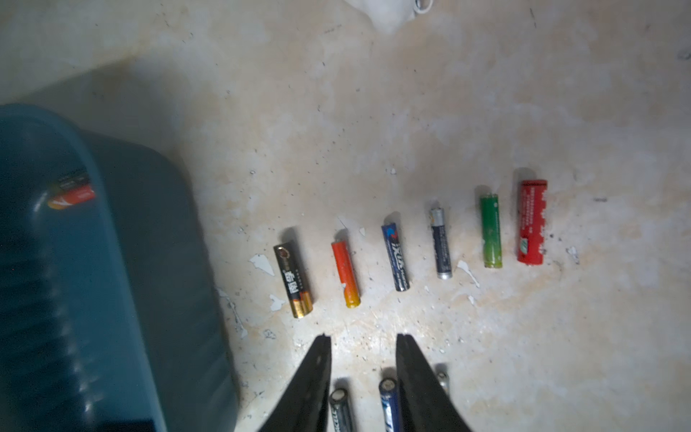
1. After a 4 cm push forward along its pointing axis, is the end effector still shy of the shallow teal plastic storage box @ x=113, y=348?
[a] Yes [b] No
a
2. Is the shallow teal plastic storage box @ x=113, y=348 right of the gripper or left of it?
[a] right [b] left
b
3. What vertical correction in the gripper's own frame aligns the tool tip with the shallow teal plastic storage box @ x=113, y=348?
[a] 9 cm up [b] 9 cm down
b
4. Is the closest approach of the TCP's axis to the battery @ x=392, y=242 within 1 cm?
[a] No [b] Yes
a
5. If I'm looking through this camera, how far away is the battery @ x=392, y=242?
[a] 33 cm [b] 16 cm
b
